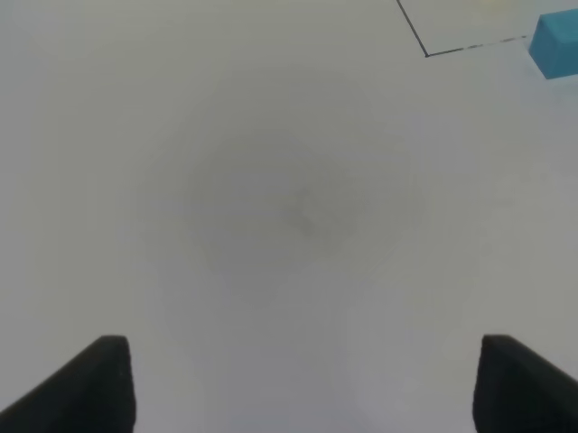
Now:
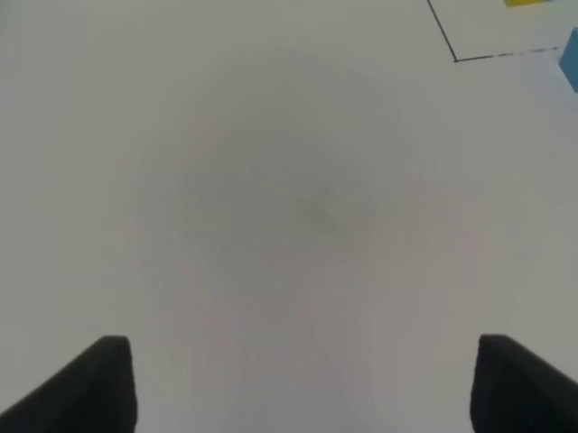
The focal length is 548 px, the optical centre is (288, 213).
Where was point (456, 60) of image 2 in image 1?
[427, 55]
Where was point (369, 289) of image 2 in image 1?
[354, 289]
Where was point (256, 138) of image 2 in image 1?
[234, 146]
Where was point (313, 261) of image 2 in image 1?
[297, 265]
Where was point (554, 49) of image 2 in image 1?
[523, 37]
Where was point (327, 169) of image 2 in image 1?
[305, 172]
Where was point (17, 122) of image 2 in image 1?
out of view
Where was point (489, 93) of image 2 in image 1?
[461, 86]
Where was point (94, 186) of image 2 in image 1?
[73, 205]
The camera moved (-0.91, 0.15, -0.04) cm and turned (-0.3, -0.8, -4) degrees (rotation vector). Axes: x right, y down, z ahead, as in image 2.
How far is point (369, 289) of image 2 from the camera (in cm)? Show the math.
Same point in image 1: (354, 289)
Lens distortion: small
Corrected for the turn = (354, 289) rotated by (0.3, 0.8, 4) degrees = (356, 291)
Disparity in x = 356 - 369 = -13 px
Pixels from centre = 356 - 288 = 68 px
Depth = (focal length * move right - pixels from centre * move ahead) / disparity = (548 * (-0.91) - 68 * (-0.04)) / (-13) = (-498.68 - (-2.72)) / (-13) = -495.96 / (-13) = 38.2 cm
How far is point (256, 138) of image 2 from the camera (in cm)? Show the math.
Same point in image 1: (234, 146)
Lens distortion: small
Corrected for the turn = (234, 146) rotated by (0.3, 0.8, 4) degrees = (247, 140)
Disparity in x = 247 - 256 = -9 px, too small to triangulate
Depth ~ 46.9 cm
